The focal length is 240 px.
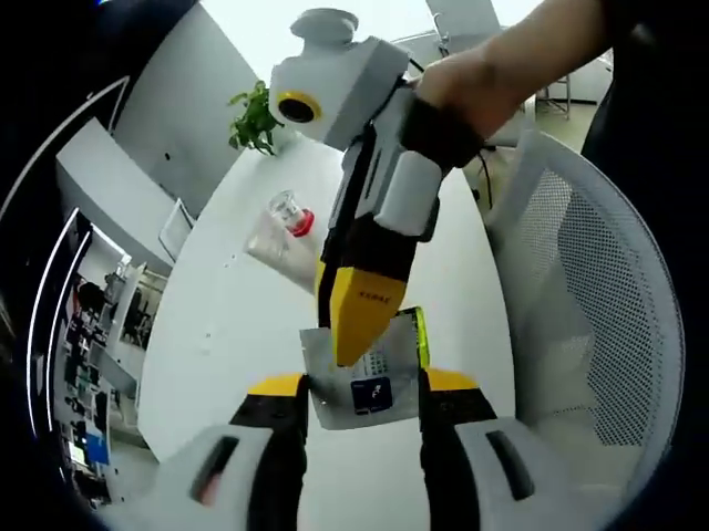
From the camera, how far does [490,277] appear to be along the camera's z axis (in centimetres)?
27.4

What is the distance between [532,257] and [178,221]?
152.0 cm

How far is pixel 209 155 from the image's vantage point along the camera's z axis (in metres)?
2.296

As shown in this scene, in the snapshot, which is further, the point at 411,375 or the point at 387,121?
the point at 411,375

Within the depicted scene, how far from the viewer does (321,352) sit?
120 millimetres

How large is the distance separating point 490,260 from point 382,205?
0.261 metres

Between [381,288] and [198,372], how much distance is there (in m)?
0.567

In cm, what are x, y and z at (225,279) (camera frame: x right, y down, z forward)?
(-35.3, 4.0, 54.7)

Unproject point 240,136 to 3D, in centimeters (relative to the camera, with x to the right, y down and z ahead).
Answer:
(-50.5, -54.7, 80.0)

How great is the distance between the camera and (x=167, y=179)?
7.881 feet

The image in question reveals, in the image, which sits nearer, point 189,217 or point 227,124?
point 189,217

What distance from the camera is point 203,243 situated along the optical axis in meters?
0.769

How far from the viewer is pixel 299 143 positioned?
0.848 m

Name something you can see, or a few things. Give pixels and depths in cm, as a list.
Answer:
- silver sachet [366, 393]: 11.4 cm

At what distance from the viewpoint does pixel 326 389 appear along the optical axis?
117mm

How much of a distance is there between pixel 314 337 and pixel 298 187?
1.910 ft

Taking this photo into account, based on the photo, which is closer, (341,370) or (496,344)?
(341,370)

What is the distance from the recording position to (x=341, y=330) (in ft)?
0.320
